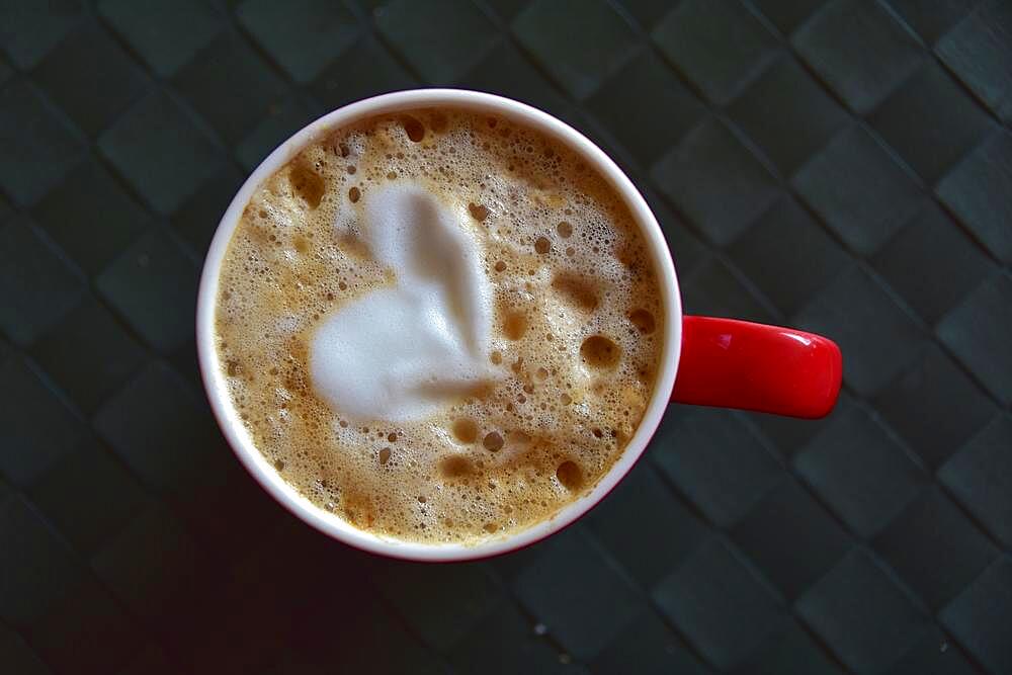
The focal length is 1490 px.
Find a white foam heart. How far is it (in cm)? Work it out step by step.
Position in the image: (409, 314)
Opposite edges: (378, 417), (439, 200)
Apparent span = sqrt((439 - 378)^2 + (417 - 200)^2) = 225 px
Physical span ≈ 4.1 cm
Depth = focal length * physical span / apparent span = 1490 * 4.1 / 225 = 27.2 cm
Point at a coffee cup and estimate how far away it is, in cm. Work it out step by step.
Position in the image: (677, 377)
Opposite edges: (201, 312), (839, 367)
Apparent span = sqrt((839 - 201)^2 + (367 - 312)^2) = 640 px
Physical span ≈ 11.8 cm
Depth = focal length * physical span / apparent span = 1490 * 11.8 / 640 = 27.5 cm
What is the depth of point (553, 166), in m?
0.276
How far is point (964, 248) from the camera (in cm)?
33.0
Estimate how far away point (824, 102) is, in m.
0.330
